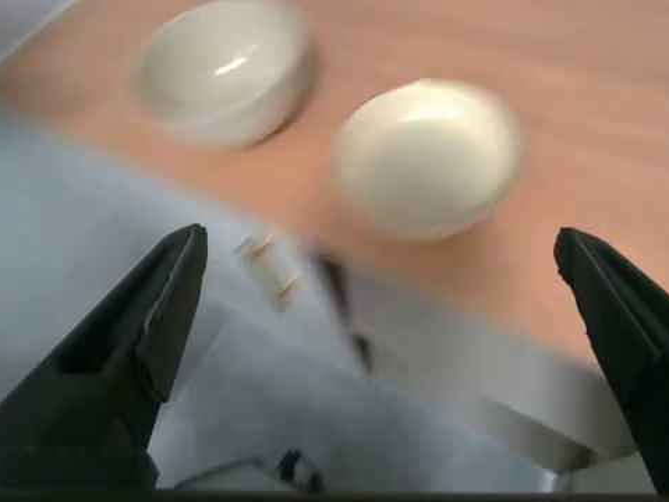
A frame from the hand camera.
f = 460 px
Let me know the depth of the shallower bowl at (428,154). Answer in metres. Roughly 0.339 metres from the viewpoint.
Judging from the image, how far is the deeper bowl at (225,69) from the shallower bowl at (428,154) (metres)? About 0.211 metres, straight-line.
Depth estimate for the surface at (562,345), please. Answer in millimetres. 249 millimetres or so.
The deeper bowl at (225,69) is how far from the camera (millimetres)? About 418 millimetres.
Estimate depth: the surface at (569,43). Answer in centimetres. 38.5 centimetres.
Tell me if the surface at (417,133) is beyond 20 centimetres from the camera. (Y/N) Y
